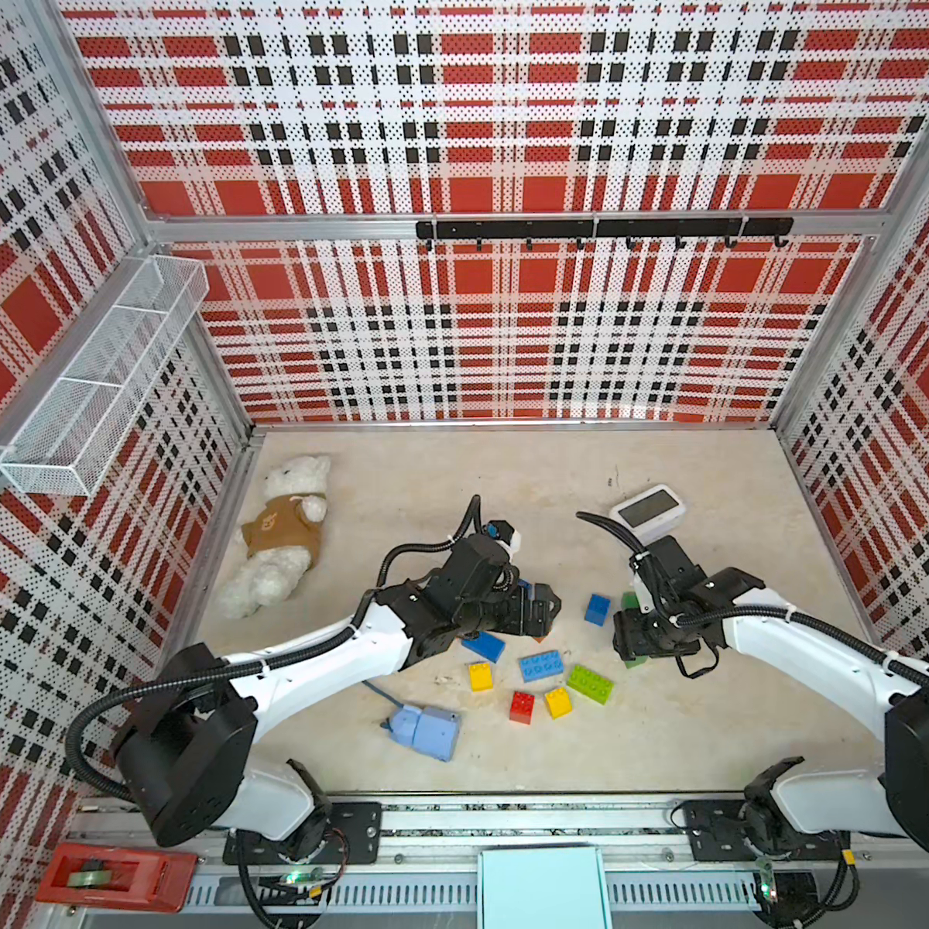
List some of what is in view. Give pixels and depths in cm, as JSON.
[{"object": "white wire mesh basket", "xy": [63, 447], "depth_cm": 69.4}, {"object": "yellow small lego brick", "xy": [557, 701], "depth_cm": 84.8}, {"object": "red square lego brick", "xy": [522, 706], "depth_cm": 82.1}, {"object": "yellow square lego brick", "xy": [481, 675], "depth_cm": 86.7}, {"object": "black hook rail", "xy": [729, 230], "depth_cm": 90.3}, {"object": "red tool box", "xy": [74, 873], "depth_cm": 66.4}]
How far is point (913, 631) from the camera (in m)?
0.895
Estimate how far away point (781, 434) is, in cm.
125.6
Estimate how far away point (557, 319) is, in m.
1.093
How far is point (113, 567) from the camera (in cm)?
85.2
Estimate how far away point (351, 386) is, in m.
1.218
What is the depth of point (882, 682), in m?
0.462
